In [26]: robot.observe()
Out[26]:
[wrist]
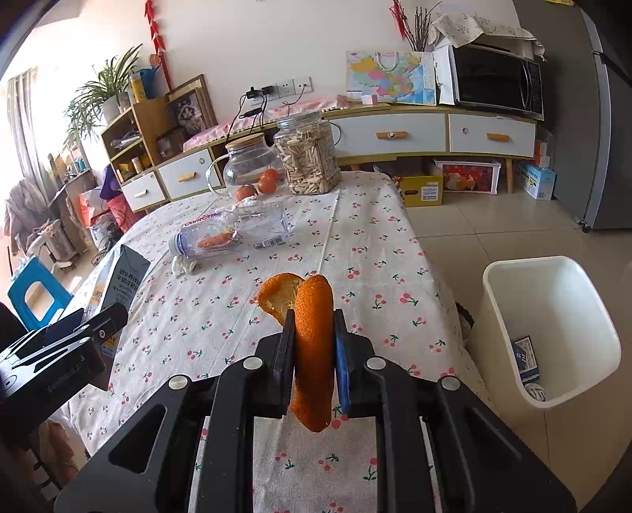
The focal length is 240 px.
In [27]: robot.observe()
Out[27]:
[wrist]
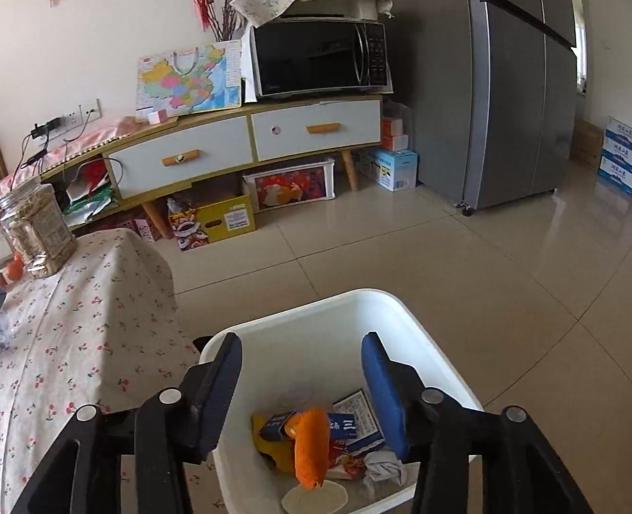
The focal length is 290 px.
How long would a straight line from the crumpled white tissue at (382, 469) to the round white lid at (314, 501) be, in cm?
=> It comes to 9.9 centimeters.
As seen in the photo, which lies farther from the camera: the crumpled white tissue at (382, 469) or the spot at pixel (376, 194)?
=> I'd go with the spot at pixel (376, 194).
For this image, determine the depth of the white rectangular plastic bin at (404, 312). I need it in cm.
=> Approximately 30.1 centimeters.
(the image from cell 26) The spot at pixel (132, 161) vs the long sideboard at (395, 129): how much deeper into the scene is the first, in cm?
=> Something like 26.0 centimeters.
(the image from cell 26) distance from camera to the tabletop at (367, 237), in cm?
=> It's roughly 30.9 centimeters from the lens.
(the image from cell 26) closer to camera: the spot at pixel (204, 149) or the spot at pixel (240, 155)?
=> It looks like the spot at pixel (240, 155) is nearer.
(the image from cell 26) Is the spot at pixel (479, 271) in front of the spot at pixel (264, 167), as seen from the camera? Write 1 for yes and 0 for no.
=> 0
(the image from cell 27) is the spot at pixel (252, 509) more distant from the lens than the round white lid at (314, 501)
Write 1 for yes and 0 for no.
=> 0
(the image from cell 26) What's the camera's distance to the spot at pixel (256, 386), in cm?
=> I'd estimate 6.9 centimeters.
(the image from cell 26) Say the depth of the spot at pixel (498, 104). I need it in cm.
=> The spot at pixel (498, 104) sits about 60.9 centimeters away.
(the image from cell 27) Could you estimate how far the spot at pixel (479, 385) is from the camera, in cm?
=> 47.2 centimeters, roughly.
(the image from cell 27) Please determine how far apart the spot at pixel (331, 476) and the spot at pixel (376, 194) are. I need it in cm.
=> 101.0 centimeters or so.
